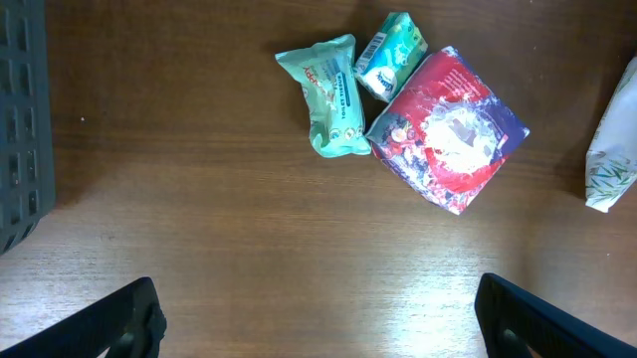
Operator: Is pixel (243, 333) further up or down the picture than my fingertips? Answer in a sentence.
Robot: In the picture, pixel (243, 333) appears further down.
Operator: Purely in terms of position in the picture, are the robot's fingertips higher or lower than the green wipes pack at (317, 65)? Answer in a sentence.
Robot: The robot's fingertips are lower in the picture.
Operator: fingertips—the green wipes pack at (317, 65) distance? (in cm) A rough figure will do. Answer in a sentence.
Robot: From the end effector fingertips to the green wipes pack at (317, 65) it is 26 centimetres.
